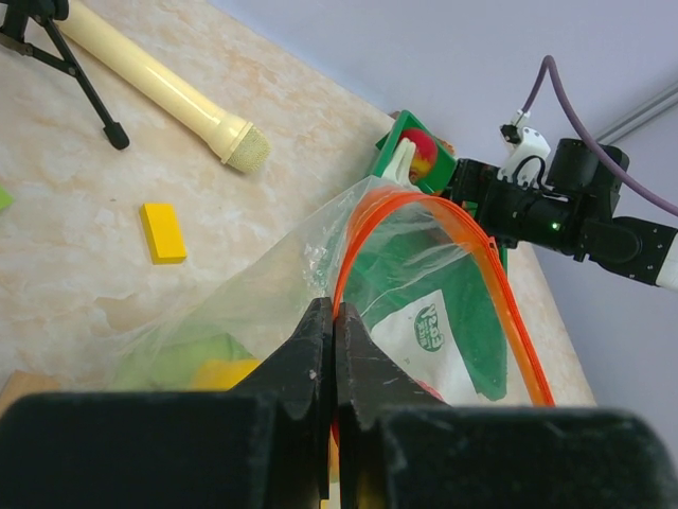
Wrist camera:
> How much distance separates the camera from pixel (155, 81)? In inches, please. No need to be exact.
17 inches
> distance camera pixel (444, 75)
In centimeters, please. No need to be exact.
78 centimeters
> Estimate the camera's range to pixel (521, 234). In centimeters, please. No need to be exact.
52 centimeters
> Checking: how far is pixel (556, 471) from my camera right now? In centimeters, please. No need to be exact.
3 centimeters
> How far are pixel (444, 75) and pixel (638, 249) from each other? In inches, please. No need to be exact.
19 inches
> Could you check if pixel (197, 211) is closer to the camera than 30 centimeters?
nope
